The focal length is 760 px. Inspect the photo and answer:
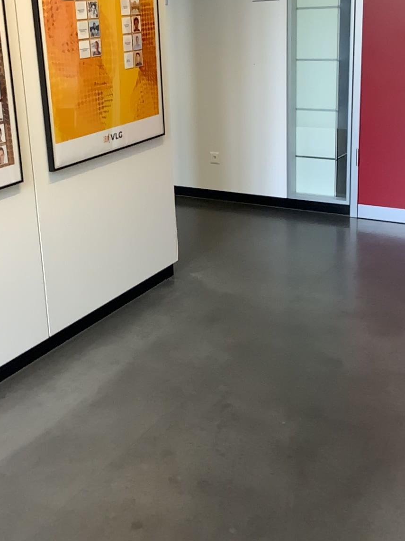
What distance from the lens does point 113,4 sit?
11.5 feet

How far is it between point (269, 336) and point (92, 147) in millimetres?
1230

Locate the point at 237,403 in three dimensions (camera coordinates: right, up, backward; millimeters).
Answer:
(138, -524, -3073)

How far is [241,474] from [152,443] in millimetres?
373

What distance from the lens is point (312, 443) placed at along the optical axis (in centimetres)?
280

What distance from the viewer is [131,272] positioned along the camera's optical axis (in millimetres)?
4049

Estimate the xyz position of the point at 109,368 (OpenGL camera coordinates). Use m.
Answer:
(-0.41, -0.43, -3.37)

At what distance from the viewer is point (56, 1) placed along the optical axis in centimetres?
315

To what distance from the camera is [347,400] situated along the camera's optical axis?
10.1ft

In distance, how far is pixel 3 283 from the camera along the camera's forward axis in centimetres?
321

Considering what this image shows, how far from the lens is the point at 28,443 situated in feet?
9.34

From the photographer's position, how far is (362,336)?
142 inches

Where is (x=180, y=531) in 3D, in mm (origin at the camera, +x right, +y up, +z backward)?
(-68, -789, -2385)

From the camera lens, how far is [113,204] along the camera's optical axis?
3.82m
